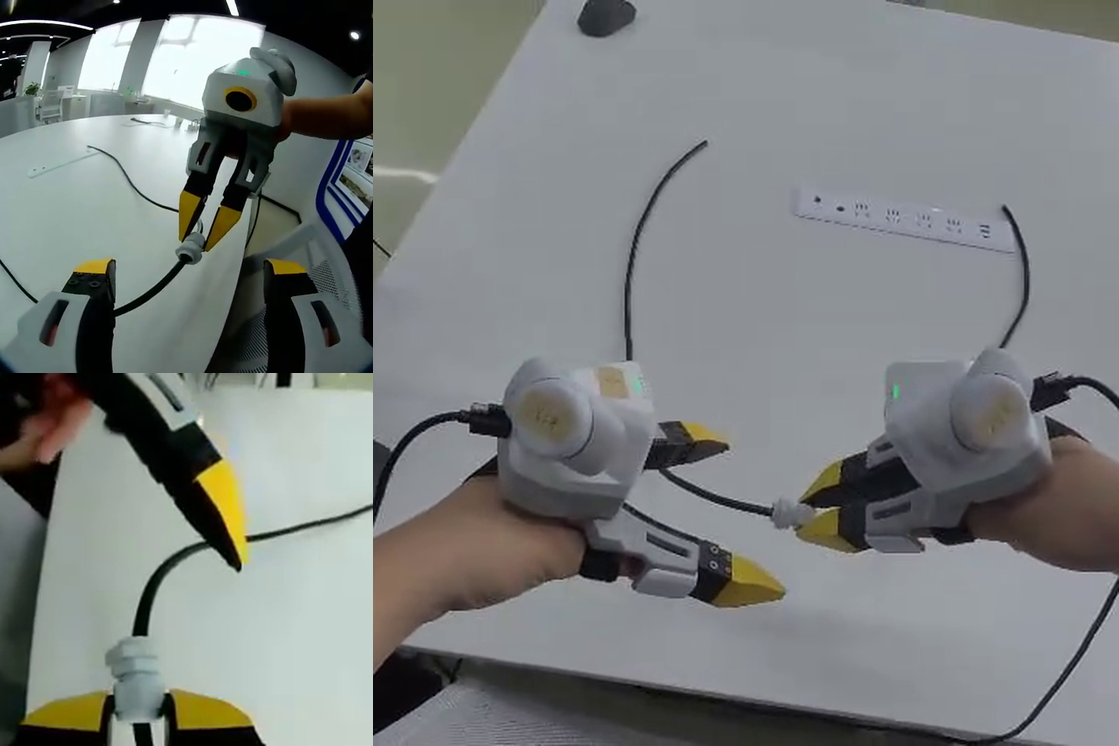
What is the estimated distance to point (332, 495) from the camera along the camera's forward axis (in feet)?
1.22

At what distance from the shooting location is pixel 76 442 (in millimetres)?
429

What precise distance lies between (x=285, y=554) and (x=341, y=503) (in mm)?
106

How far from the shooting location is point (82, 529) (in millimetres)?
340

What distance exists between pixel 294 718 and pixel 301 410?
1.395 feet

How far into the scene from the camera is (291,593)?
30.1 cm

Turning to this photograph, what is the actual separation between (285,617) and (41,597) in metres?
0.21

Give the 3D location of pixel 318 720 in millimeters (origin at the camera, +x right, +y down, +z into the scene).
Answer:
(105, 124, 236)

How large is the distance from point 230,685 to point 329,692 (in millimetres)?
82

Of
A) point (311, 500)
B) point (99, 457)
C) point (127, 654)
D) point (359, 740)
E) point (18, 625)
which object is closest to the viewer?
point (127, 654)

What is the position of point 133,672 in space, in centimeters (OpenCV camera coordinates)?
(-1.8, 4.1, 12.0)

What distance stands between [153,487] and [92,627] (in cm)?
17.1

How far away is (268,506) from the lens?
360 mm

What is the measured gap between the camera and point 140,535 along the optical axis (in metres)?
0.34

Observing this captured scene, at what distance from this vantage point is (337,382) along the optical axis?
7.095ft

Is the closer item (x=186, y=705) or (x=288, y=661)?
(x=186, y=705)

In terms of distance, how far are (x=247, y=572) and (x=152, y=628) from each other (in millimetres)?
99

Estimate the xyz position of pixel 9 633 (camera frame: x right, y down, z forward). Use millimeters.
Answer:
(-162, 73, 289)

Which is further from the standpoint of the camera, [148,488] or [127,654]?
[148,488]

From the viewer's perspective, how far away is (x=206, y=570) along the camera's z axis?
1.032 ft

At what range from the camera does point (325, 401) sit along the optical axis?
1.617 ft

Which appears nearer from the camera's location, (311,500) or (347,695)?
(347,695)

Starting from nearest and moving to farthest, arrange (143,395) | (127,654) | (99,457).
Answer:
(127,654)
(143,395)
(99,457)
